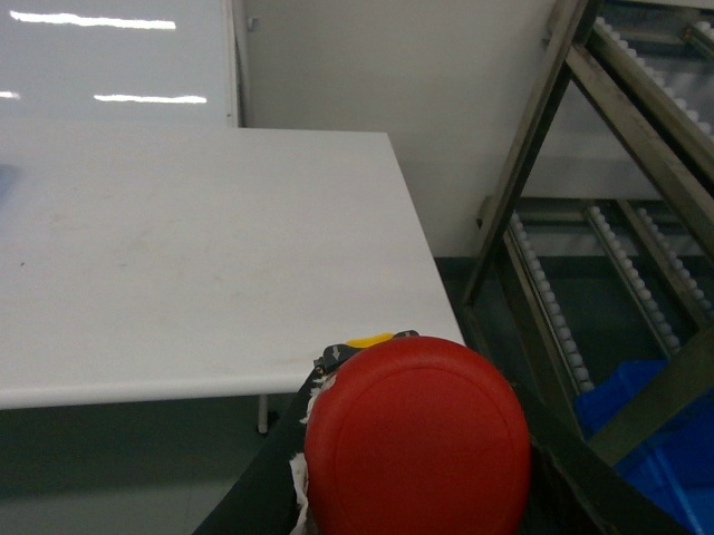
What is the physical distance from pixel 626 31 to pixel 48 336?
4.155 ft

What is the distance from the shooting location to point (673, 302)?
1216 millimetres

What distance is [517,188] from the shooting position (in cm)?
111.7

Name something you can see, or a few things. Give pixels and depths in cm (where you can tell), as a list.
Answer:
- box (683, 455)
- red button (415, 438): 6.7 cm

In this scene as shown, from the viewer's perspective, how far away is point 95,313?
0.45 metres

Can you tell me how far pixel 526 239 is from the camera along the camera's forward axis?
1288 millimetres

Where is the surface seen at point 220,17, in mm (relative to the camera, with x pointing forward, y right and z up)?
(696, -232, 411)

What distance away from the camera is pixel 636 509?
0.201ft

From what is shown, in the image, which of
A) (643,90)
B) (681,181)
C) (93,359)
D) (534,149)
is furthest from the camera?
(534,149)

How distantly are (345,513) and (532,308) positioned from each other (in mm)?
1141

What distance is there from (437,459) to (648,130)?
83.7 cm

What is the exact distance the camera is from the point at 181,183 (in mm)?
616

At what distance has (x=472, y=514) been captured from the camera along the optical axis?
0.07 metres

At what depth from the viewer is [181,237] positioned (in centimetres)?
53.9

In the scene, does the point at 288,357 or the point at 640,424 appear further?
the point at 640,424

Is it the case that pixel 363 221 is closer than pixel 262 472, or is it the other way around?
pixel 262 472

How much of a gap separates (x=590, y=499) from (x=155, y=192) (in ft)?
2.08

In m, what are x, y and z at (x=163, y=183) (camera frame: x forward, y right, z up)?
(0.611, -0.279, 0.135)
